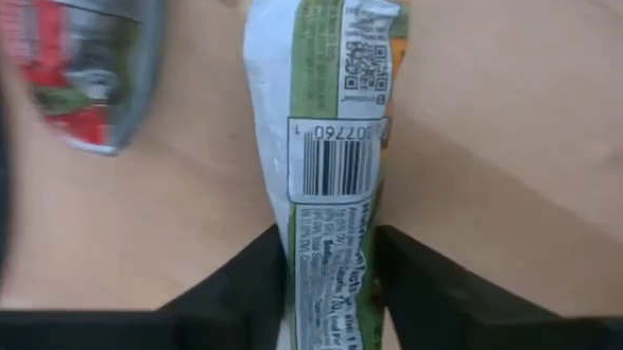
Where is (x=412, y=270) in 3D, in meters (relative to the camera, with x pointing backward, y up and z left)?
(-0.072, -0.020, -0.021)

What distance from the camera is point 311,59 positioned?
7.0 centimetres

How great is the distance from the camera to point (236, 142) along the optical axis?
0.114 meters

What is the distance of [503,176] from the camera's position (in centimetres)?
10.6

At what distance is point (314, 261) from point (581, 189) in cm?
8.5

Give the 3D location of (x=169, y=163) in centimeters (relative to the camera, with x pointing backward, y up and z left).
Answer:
(-12.0, 0.4, 5.1)

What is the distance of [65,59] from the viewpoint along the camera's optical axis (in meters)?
0.079

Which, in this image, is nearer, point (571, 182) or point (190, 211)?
point (571, 182)

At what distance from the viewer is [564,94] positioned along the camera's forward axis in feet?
0.316

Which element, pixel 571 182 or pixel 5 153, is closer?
pixel 571 182

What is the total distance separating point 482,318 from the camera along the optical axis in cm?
5.1

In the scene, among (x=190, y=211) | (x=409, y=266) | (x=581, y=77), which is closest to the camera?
(x=409, y=266)

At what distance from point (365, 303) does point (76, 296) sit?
135 mm

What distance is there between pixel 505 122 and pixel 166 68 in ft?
0.346

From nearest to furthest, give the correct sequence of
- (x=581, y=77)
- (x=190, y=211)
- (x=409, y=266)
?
(x=409, y=266) → (x=581, y=77) → (x=190, y=211)

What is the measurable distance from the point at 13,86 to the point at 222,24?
0.082 metres

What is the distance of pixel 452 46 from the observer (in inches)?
3.78

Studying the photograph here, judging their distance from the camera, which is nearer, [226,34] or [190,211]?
[226,34]

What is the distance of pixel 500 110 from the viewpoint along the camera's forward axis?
0.100m

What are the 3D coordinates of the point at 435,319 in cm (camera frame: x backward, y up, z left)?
(-6.1, -2.6, -2.2)

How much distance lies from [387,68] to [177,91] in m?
0.071

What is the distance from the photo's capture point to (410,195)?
112 mm
